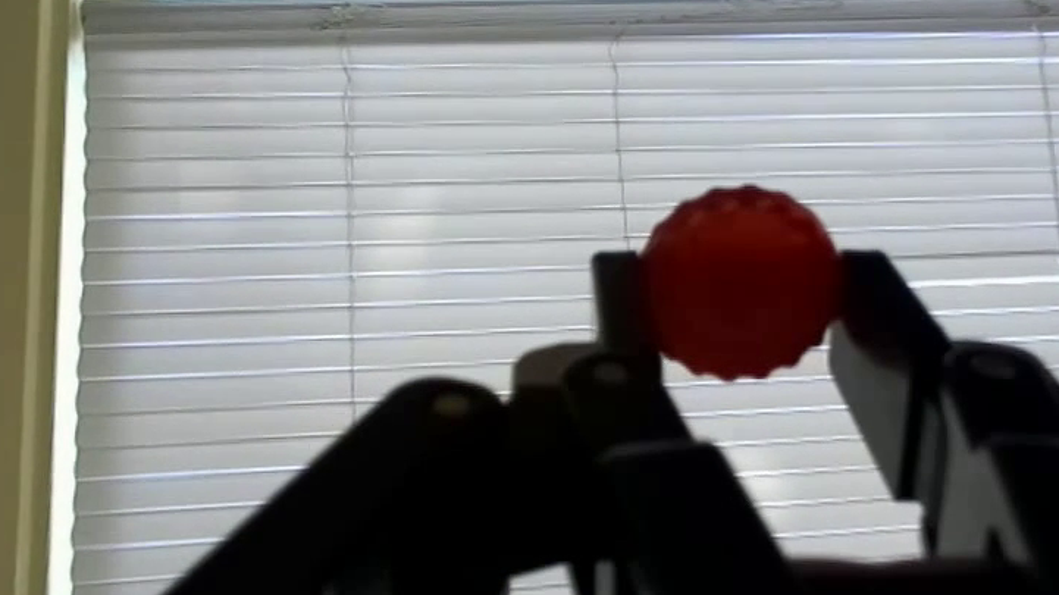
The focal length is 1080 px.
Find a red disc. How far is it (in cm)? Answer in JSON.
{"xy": [738, 254], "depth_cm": 16.0}
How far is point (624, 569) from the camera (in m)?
0.098
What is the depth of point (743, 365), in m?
0.164
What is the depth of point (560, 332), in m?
0.747
